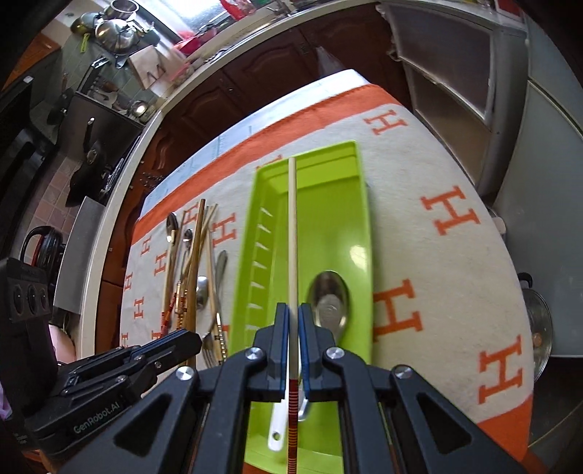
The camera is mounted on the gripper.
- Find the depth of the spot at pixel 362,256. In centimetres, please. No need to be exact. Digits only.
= 19
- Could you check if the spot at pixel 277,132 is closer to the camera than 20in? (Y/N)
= Y
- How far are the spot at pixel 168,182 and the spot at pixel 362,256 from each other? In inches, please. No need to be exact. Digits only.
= 21
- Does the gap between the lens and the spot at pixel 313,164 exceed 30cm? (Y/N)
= N
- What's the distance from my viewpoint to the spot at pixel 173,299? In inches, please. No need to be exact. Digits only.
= 12
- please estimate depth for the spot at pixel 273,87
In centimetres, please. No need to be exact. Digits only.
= 79
